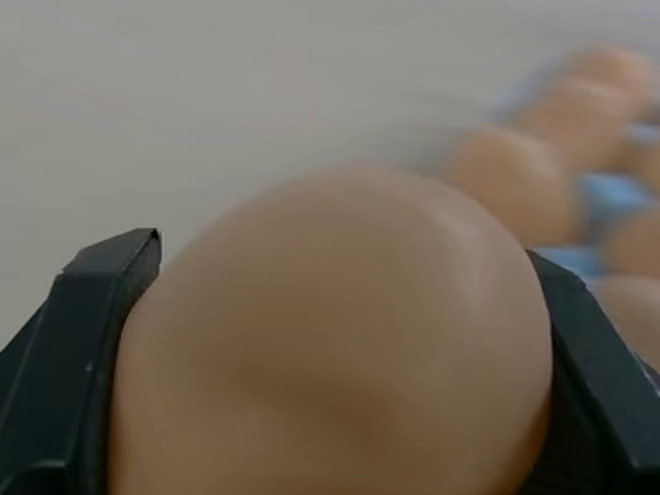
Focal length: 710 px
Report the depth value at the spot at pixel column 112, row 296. 7.2 cm
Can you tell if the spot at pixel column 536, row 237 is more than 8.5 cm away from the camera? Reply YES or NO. YES
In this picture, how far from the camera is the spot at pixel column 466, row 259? 7.0 cm
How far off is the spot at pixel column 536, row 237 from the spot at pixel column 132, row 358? 15.0 cm
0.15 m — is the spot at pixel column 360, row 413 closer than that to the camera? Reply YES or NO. YES
